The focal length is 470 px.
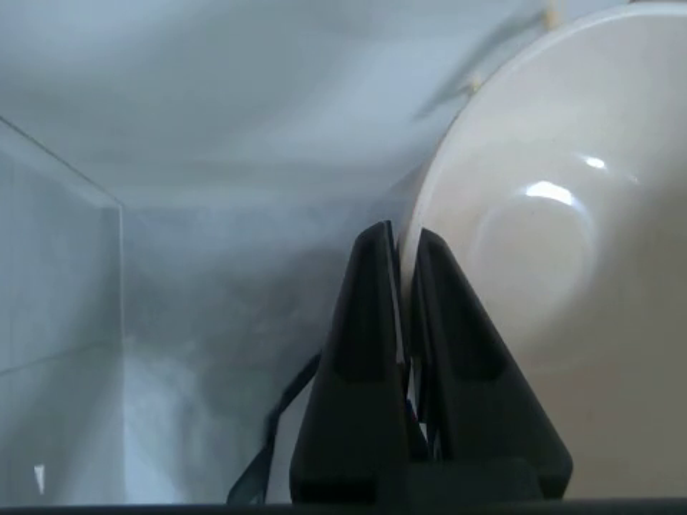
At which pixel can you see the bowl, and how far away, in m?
(610, 301), 0.149 m

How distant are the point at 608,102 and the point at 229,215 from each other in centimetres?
76.6

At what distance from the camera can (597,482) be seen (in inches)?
5.00

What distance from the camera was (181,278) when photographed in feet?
2.71

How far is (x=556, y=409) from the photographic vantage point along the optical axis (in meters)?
0.14

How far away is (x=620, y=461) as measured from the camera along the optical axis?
0.13 meters

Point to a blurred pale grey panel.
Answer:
[238, 129]

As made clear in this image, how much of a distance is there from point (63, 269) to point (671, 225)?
637mm

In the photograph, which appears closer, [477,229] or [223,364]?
[477,229]

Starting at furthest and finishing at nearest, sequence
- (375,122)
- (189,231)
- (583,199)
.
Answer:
1. (189,231)
2. (375,122)
3. (583,199)

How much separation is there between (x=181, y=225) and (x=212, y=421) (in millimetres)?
359

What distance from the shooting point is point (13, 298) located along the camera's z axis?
1.537 ft

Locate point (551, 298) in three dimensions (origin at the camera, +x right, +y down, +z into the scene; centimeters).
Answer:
(7.1, 1.4, 15.5)

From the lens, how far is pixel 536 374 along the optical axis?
15.1cm

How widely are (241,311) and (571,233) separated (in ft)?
2.47

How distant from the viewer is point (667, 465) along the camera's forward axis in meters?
0.12

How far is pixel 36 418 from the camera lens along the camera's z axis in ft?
1.66

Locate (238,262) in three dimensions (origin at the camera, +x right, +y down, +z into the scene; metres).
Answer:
(-0.188, 0.008, 0.846)

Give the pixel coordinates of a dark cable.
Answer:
(274, 422)

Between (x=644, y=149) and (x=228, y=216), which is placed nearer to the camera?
(x=644, y=149)
